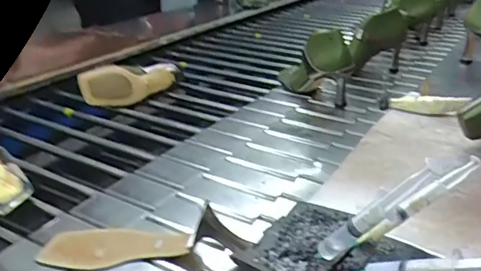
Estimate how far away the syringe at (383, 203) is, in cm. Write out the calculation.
Edges: (323, 258), (449, 159)
Physical size ~ 13.0 cm
Apparent size = sqrt((449 - 323)**2 + (258 - 159)**2) = 160 px
Focal length ~ 500 px
Distance = focal length * physical size / apparent size = 500 * 13.0 / 160 = 40.6 cm
